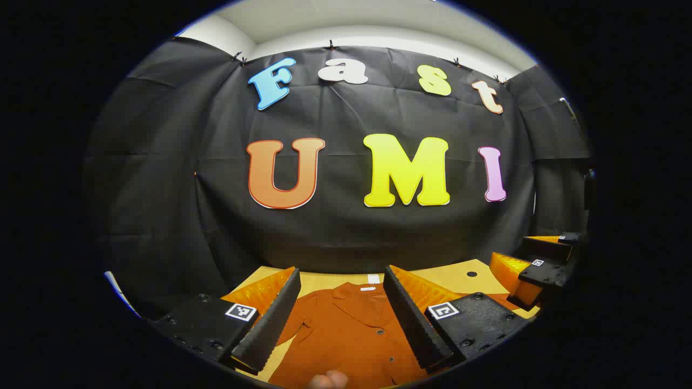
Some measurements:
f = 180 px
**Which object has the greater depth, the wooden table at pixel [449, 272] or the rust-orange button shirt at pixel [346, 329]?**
wooden table

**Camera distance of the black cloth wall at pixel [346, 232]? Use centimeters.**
62.6

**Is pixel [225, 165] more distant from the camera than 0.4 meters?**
Yes

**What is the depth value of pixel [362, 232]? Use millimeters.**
624

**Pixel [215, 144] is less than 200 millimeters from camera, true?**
No

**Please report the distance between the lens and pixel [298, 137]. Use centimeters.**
60.4

